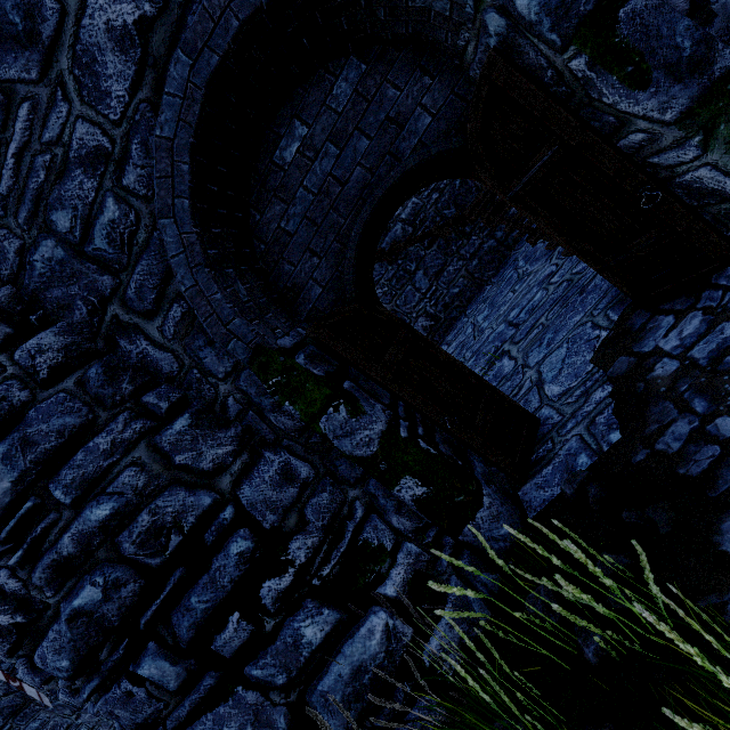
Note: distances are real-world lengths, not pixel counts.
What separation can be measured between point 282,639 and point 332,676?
0.47 m

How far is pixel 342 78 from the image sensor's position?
3.37m

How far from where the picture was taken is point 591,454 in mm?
3201

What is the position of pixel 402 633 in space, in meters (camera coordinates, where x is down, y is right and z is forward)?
(2.10, 0.29, 2.85)

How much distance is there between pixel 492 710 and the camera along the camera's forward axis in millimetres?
2332

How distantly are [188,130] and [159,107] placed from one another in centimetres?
33

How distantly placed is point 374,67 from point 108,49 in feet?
6.88

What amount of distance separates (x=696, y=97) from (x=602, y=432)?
2444mm

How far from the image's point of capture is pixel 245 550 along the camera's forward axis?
2885 mm

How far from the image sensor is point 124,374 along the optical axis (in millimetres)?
3264

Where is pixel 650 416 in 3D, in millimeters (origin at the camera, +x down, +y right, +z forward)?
(413, 2274, 2904)

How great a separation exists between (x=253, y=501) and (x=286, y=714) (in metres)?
1.58

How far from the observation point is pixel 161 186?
2.77 meters

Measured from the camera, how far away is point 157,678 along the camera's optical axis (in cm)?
276

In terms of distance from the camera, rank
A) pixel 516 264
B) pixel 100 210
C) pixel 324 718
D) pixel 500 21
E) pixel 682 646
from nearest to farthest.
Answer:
pixel 682 646 < pixel 500 21 < pixel 324 718 < pixel 100 210 < pixel 516 264

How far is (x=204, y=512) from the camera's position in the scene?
2938 millimetres

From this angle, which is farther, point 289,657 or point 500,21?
point 289,657

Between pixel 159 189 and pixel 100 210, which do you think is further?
pixel 100 210

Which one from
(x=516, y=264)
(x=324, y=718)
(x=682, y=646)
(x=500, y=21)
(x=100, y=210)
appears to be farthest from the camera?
(x=516, y=264)

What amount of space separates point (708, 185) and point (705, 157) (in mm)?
266

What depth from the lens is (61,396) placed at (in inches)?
120

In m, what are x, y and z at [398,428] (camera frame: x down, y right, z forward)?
(0.56, 0.30, 3.25)
